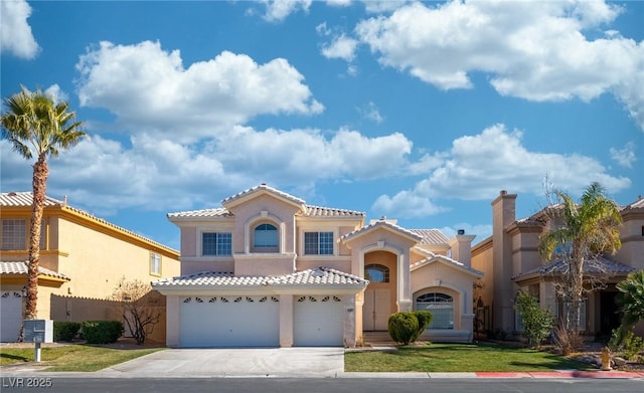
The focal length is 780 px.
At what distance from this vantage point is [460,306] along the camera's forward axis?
38.8 meters

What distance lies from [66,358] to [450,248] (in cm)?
2282

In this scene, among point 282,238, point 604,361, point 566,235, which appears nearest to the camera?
point 604,361

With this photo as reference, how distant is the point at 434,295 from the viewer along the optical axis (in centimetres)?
3931

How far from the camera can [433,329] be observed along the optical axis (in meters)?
38.8

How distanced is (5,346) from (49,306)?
3.50 meters

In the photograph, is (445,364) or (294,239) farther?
(294,239)

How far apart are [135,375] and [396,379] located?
8.71 meters

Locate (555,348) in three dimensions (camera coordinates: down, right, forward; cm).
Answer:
(624, 961, 3219)

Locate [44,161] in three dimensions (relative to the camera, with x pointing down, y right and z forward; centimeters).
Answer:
(-159, -1252, 3538)

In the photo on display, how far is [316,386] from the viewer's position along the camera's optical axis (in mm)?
22672

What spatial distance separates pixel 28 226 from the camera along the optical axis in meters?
38.8

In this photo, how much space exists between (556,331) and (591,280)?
10.8 ft

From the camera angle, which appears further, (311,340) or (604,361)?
(311,340)

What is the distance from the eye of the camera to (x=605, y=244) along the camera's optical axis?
109 feet

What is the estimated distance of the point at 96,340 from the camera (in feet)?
118

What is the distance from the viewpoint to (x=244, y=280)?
36.3 meters

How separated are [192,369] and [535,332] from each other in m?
15.1

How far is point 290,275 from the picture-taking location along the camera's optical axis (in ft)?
121

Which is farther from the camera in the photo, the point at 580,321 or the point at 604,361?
the point at 580,321

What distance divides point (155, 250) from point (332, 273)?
19147mm

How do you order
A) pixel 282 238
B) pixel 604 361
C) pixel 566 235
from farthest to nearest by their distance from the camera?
pixel 282 238 → pixel 566 235 → pixel 604 361

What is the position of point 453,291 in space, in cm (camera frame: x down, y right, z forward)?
(478, 656, 3916)
